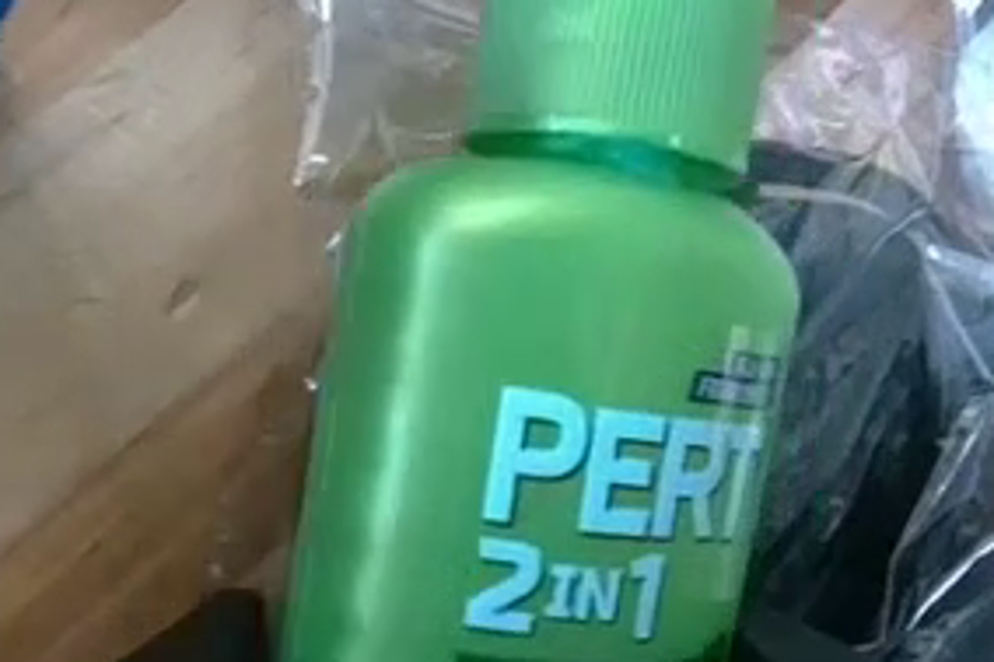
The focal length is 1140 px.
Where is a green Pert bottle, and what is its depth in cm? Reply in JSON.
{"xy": [565, 288], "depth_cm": 7.9}
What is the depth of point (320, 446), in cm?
8.8
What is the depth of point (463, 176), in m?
0.082
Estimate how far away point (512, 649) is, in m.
0.082
